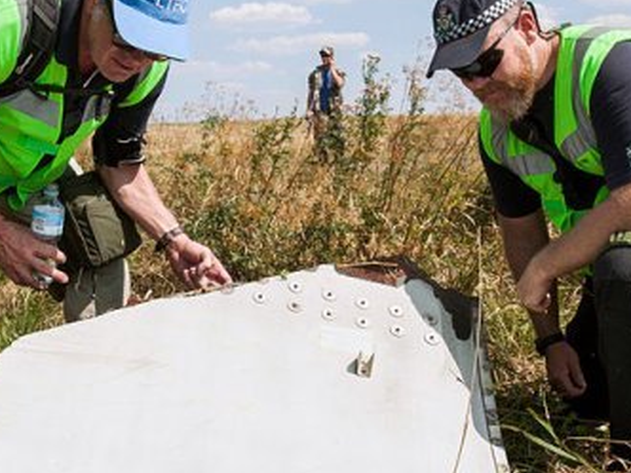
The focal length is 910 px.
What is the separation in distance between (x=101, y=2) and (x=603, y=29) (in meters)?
1.44

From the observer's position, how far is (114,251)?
290 cm

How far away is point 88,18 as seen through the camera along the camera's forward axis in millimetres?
2465

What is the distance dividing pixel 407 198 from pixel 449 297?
177cm

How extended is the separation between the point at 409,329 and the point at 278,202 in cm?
196

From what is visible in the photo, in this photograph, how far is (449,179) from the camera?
438 cm

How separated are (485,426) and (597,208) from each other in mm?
690

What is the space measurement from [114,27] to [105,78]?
0.71 feet

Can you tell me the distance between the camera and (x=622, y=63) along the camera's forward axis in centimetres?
255

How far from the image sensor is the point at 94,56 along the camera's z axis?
249 centimetres

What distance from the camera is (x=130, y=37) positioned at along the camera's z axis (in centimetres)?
232

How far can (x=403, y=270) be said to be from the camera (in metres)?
2.55

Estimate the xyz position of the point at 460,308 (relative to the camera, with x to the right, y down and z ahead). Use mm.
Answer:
(381, 189, 2528)

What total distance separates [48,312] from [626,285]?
2294 millimetres

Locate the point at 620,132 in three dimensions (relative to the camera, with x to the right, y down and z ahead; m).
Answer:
(0.80, -0.29, 2.52)

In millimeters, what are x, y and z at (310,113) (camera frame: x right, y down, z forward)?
(-41, -676, 4898)

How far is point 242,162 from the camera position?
15.3 feet

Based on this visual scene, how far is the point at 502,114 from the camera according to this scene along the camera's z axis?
9.35 ft
